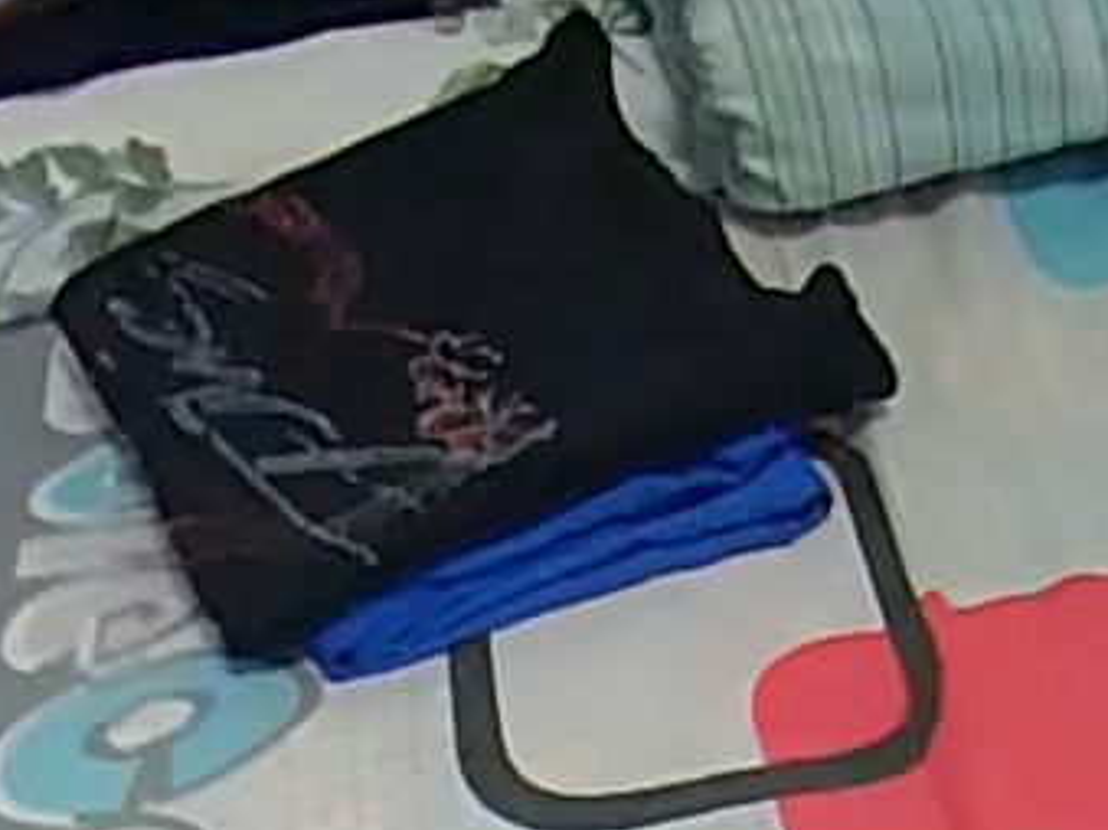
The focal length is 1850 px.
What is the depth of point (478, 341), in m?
0.756
